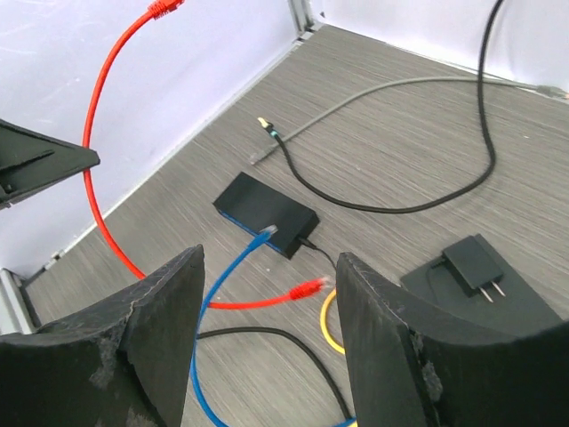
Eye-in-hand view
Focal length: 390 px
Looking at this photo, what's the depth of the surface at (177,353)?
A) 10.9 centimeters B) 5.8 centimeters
A) 10.9 centimeters
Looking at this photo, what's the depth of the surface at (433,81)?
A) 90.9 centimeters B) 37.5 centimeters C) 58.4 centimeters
C) 58.4 centimeters
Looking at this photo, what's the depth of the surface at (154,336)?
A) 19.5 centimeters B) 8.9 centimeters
B) 8.9 centimeters
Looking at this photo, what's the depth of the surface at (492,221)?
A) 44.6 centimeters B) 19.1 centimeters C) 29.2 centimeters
A) 44.6 centimeters
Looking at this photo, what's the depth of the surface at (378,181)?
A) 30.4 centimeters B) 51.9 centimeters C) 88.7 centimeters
B) 51.9 centimeters
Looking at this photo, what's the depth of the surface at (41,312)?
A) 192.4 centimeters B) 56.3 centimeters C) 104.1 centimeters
B) 56.3 centimeters
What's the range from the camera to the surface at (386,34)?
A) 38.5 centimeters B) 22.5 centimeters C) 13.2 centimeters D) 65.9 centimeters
D) 65.9 centimeters
